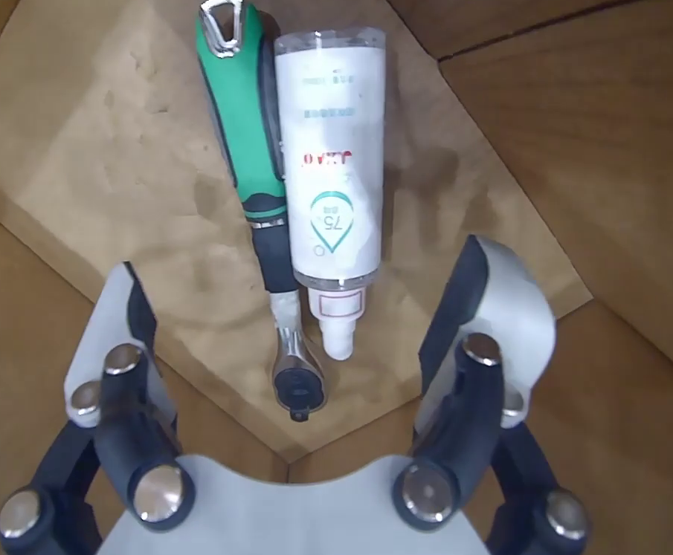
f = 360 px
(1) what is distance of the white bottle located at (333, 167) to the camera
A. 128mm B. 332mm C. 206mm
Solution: A.
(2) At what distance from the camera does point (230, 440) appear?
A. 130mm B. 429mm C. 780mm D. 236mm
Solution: D.
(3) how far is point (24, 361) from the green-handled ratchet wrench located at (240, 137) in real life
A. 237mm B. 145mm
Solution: B.
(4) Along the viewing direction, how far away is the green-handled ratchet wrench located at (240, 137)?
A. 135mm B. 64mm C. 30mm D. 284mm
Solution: A.
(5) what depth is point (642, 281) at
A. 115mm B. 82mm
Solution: A.
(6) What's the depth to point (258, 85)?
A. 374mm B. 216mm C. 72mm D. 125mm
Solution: D.
